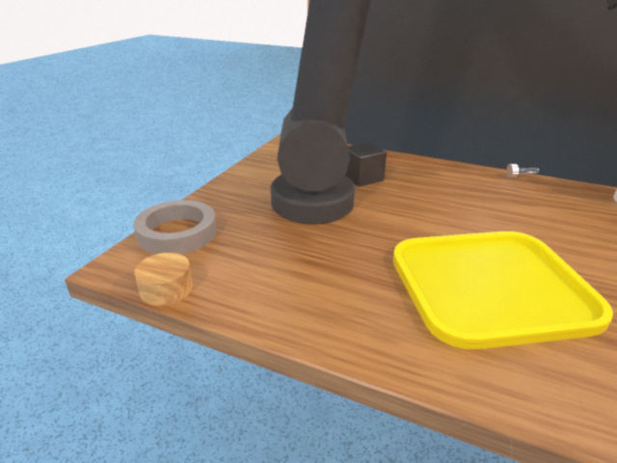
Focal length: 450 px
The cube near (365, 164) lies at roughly 73 centimetres from the camera.
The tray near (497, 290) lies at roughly 51 centimetres from the camera.
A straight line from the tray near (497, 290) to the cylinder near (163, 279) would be 37 centimetres long.
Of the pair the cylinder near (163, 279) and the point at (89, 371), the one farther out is the point at (89, 371).
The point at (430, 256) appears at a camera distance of 57 centimetres.
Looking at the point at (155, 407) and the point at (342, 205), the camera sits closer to the point at (342, 205).
